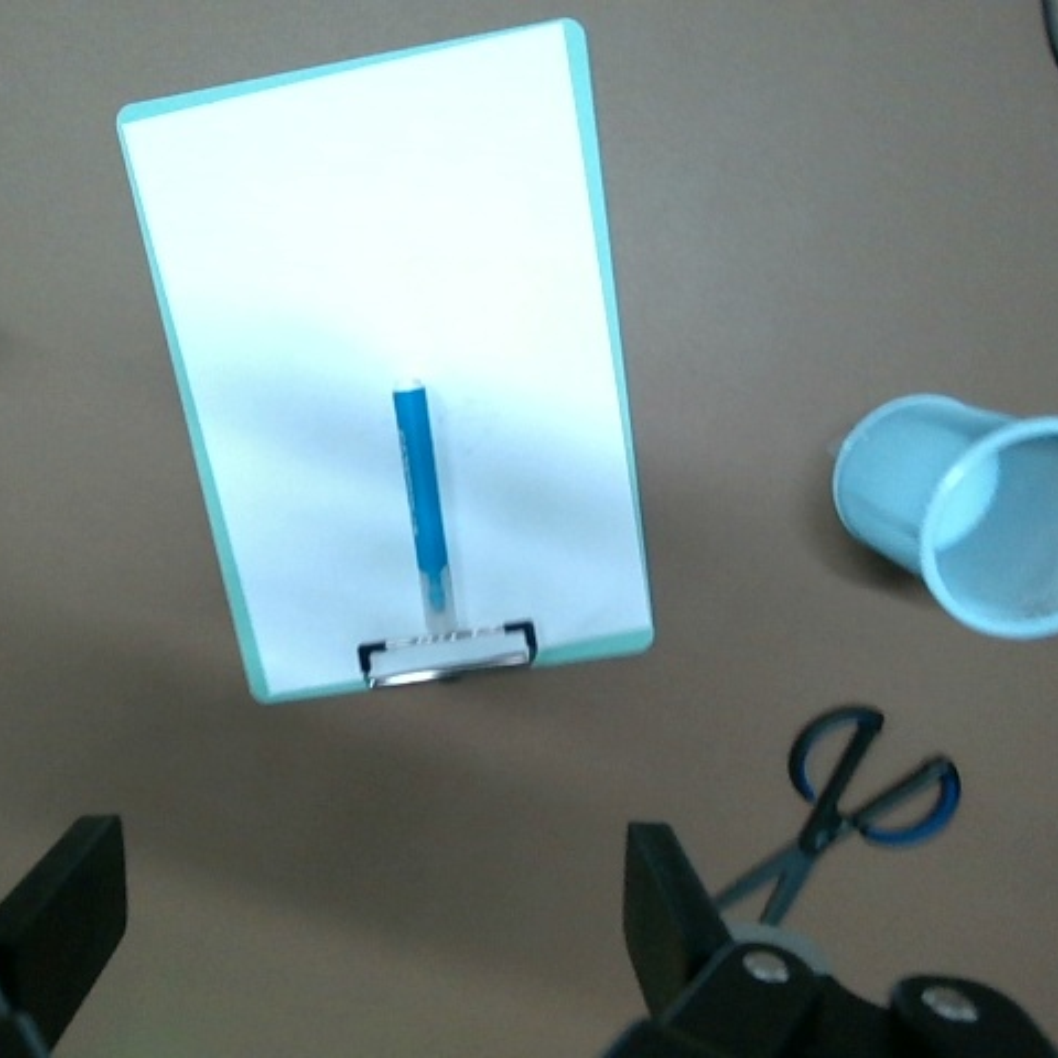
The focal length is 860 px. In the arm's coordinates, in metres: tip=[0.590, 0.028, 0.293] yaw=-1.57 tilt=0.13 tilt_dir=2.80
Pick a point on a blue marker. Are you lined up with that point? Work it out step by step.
Blue marker: at (424, 481)
Going straight down, the gripper lands at: (435, 523)
Gap right in the picture: about -0.006 m
Gap up in the picture: about 0.021 m
Picture right, in the arm's axes = (cos(yaw), sin(yaw)) = (cos(-1.57), sin(-1.57)) = (0.001, -1.000)
Picture up, in the arm's axes = (-sin(yaw), cos(yaw)) = (1.000, 0.001)
Move = gap right * picture right + gap up * picture up = -0.006 * (0.001, -1.000) + 0.021 * (1.000, 0.001) = (0.021, 0.006) m
Target = tip + move = (0.590, 0.028) + (0.021, 0.006) = (0.611, 0.034) m
Distance to move = sqrt(0.021^2 + 0.006^2) = 0.022 m
Lined up (within 0.02 m)? 0.022 >= 0.02, so no
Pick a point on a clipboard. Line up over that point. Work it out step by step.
Clipboard: at (391, 355)
Going straight down, the gripper lands at: (435, 523)
Gap right in the picture: about -0.021 m
Gap up in the picture: about 0.083 m
Picture right, in the arm's axes = (cos(yaw), sin(yaw)) = (cos(-1.57), sin(-1.57)) = (0.001, -1.000)
Picture up, in the arm's axes = (-sin(yaw), cos(yaw)) = (1.000, 0.001)
Move = gap right * picture right + gap up * picture up = -0.021 * (0.001, -1.000) + 0.083 * (1.000, 0.001) = (0.083, 0.021) m
Target = tip + move = (0.590, 0.028) + (0.083, 0.021) = (0.673, 0.049) m
Distance to move = sqrt(0.083^2 + 0.021^2) = 0.086 m
Lined up before the move (within 0.02 m)? 0.086 >= 0.02, so no
